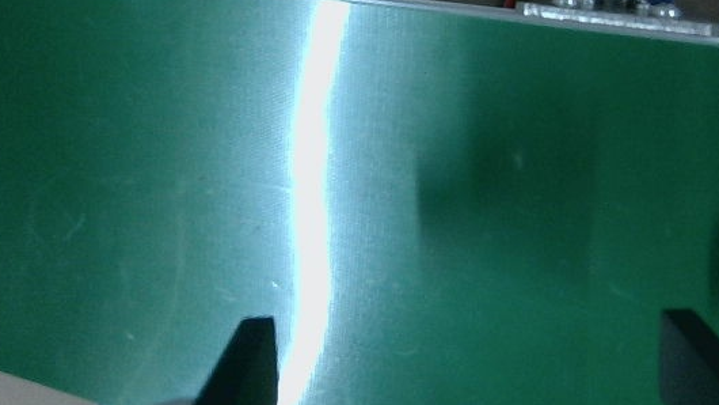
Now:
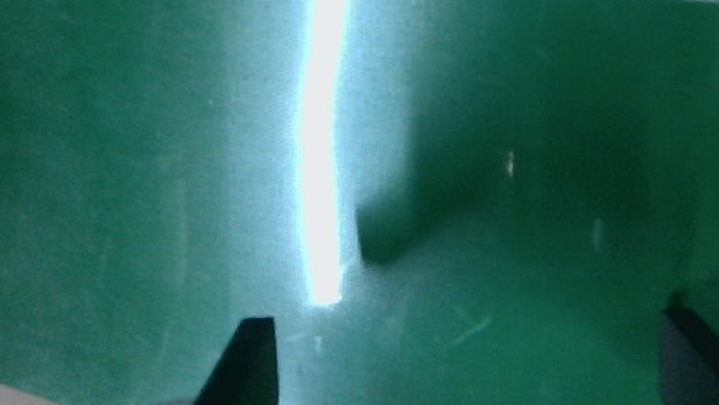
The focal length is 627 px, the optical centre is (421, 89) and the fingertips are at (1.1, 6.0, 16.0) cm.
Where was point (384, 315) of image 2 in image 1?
[381, 309]
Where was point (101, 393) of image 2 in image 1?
[108, 386]
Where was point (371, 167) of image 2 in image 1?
[366, 175]
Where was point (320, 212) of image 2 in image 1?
[317, 215]
